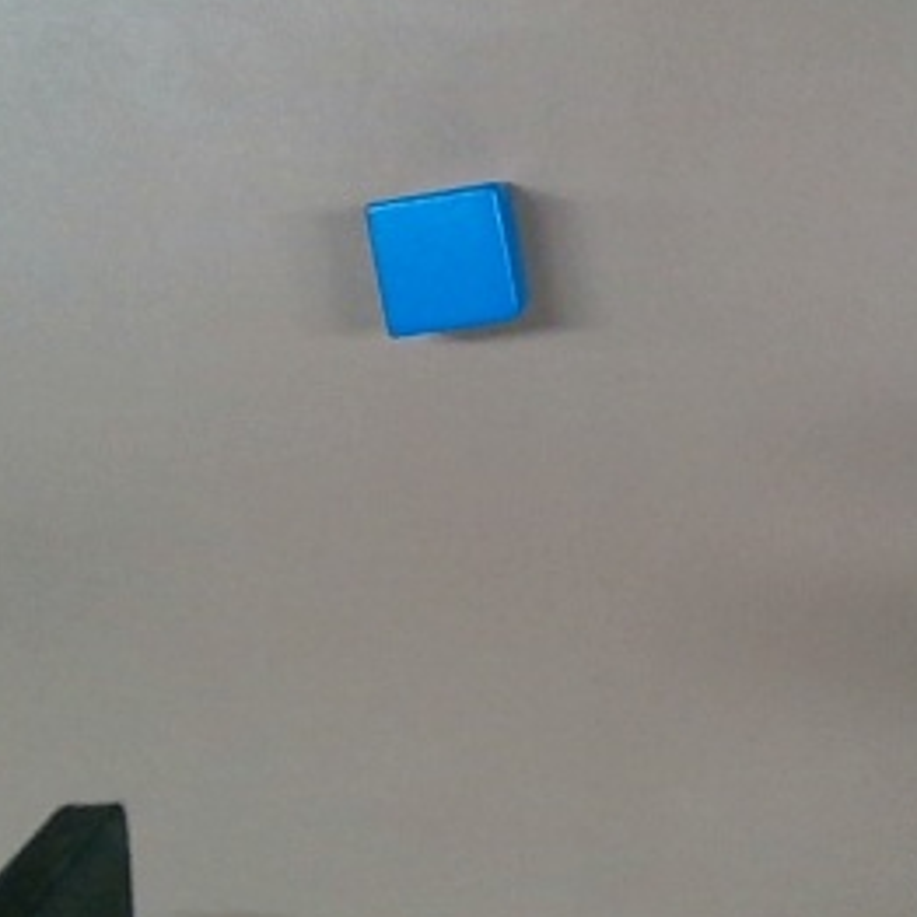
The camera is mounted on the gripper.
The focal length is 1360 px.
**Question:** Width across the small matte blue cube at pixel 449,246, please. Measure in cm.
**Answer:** 5.3

